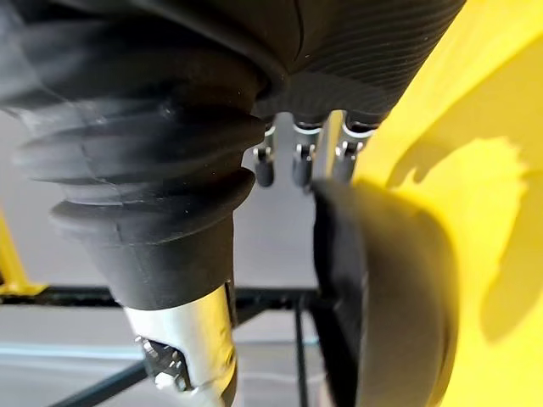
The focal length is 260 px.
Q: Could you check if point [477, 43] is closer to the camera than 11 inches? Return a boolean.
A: true
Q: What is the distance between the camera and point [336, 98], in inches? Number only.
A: 4
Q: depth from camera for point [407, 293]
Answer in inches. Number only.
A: 4
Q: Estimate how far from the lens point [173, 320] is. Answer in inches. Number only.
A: 3
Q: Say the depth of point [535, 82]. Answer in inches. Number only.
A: 4
